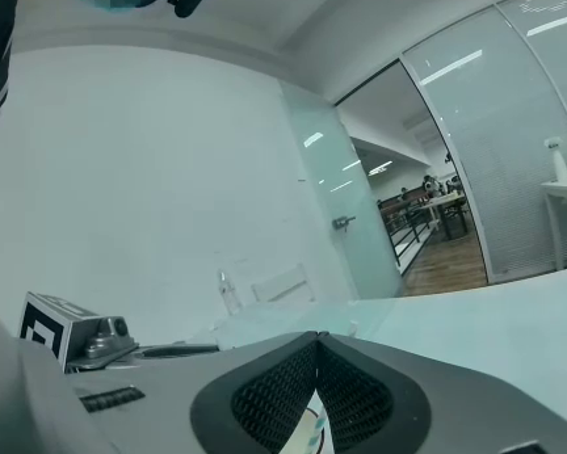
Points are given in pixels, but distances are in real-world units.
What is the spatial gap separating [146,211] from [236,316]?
23.74 inches

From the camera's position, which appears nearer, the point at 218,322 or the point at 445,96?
the point at 218,322

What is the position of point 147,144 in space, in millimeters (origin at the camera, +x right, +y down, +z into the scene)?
(-681, -399, 879)

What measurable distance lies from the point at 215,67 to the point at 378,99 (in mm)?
1770

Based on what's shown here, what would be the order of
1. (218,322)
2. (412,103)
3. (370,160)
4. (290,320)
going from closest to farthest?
(290,320) → (218,322) → (412,103) → (370,160)

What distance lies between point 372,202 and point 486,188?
40.95 inches

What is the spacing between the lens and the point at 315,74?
2.038 meters

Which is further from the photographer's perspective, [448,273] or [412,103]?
[412,103]

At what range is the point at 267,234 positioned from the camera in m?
1.133

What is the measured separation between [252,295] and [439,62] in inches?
90.14

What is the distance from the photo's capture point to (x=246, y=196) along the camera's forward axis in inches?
44.38

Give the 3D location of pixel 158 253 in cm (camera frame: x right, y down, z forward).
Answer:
(-53.9, 11.0, 80.0)

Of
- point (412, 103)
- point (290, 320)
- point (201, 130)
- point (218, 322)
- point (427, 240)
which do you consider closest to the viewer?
point (290, 320)

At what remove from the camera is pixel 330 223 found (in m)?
1.458

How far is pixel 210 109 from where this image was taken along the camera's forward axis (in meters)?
1.142

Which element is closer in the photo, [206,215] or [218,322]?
[218,322]

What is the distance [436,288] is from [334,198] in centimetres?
143.4

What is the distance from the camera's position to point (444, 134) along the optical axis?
123.3 cm

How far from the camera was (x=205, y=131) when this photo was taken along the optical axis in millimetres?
1083

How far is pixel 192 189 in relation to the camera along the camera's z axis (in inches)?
37.86

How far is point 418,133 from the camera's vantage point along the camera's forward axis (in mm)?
2513

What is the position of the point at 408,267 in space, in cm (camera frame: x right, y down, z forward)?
(177.5, 57.8, 243.9)

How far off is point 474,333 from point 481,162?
1.655 metres
